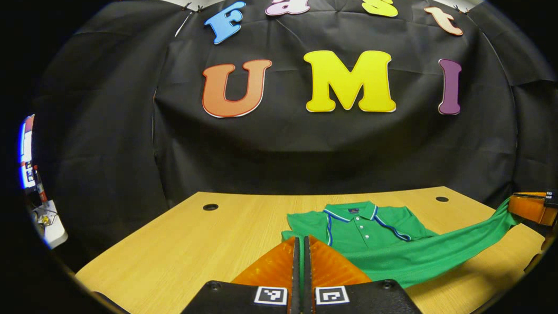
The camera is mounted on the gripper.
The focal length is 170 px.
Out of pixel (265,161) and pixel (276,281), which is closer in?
pixel (276,281)
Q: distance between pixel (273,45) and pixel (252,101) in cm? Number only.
31.8
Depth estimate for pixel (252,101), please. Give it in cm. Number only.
60.5
